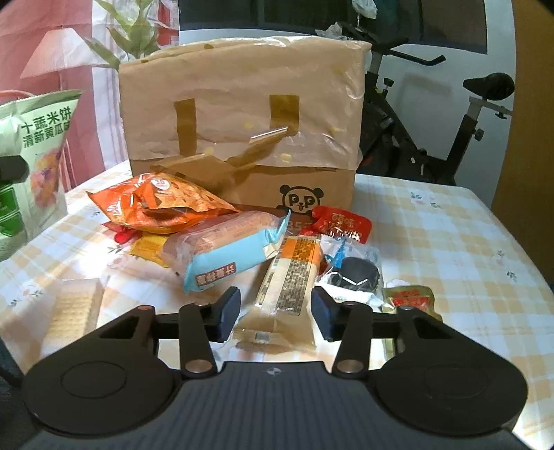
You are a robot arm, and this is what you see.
What depth does the camera see pixel column 243, row 354 at? Use centimetres. No need to be exact. Looks like 17 cm.
Say the depth of pixel column 211, row 245. Use centimetres. No need to be exact. I'd say 19 cm.
camera to the red sachet @ column 341, row 223 distance pls
Use centimetres. No need to be exact. (Use "N/A" if it's out of view.) Its depth is about 27 cm.
Do you see an orange crinkled bag anywhere? Write 1 for yes and 0 for no. 1
